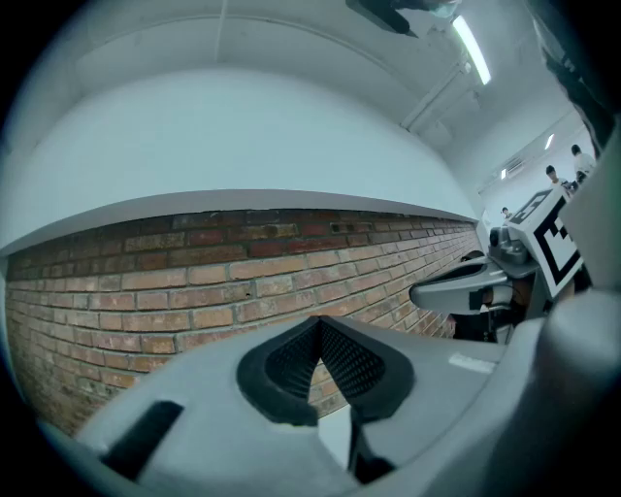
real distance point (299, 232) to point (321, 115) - 68.5 centimetres.
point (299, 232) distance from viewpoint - 50.1 centimetres.
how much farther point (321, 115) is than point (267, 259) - 20.6 centimetres.
